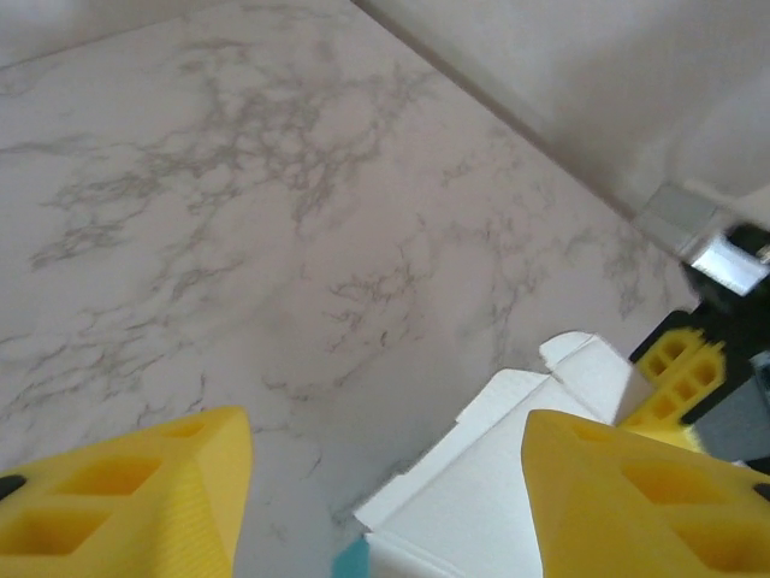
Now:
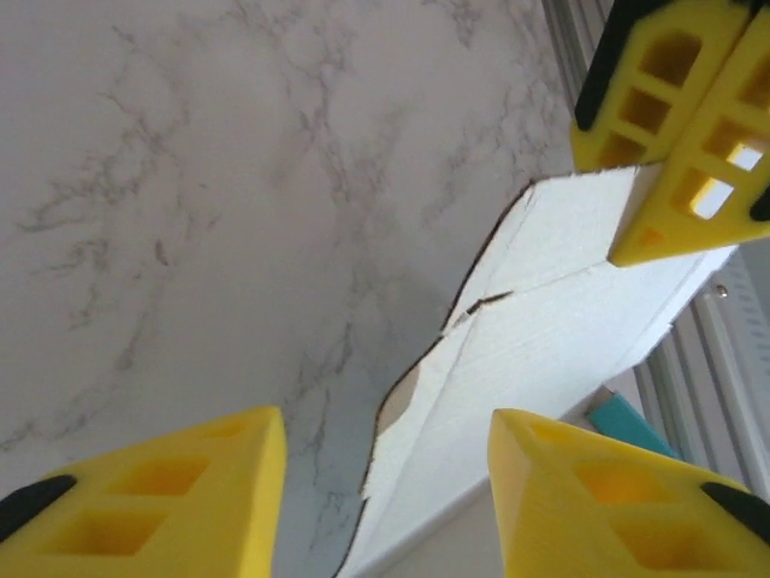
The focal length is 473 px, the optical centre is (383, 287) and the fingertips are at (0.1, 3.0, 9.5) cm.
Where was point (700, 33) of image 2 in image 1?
[687, 343]
